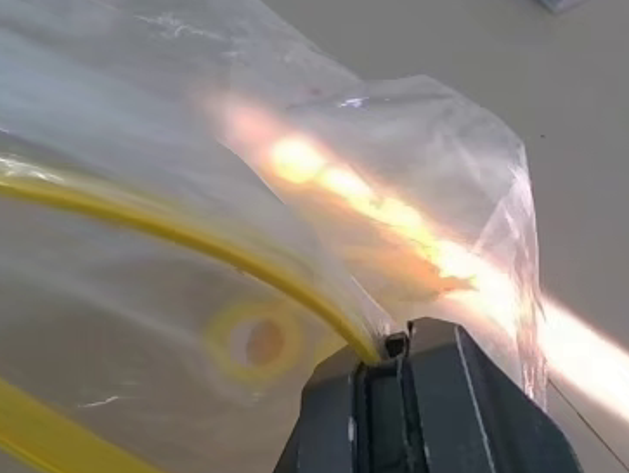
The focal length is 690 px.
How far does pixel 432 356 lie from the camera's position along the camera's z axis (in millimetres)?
76

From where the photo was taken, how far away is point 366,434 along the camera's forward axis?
0.072 metres

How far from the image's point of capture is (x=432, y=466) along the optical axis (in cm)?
6.2

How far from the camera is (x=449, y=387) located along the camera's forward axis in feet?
0.232

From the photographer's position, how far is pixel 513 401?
0.227 ft

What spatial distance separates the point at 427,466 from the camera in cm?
6.3
